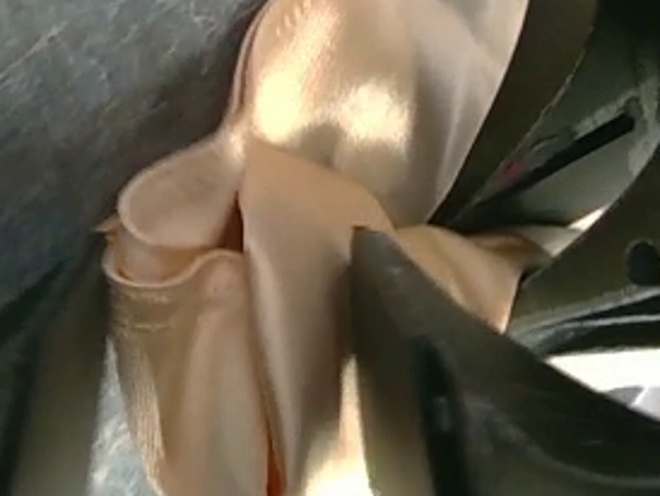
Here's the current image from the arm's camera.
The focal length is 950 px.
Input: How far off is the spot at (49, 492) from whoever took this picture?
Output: Around 98 millimetres.
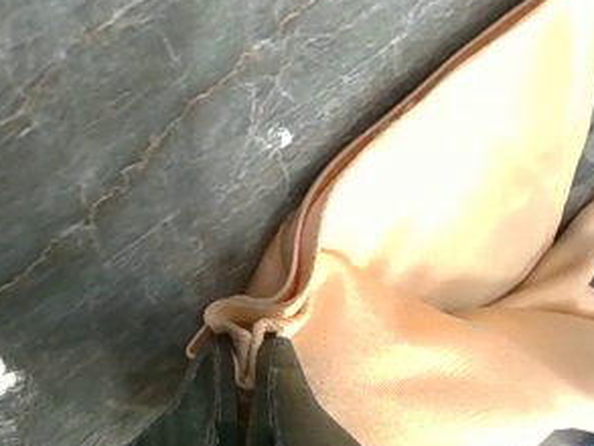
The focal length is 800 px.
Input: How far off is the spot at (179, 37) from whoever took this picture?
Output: Around 102 millimetres.
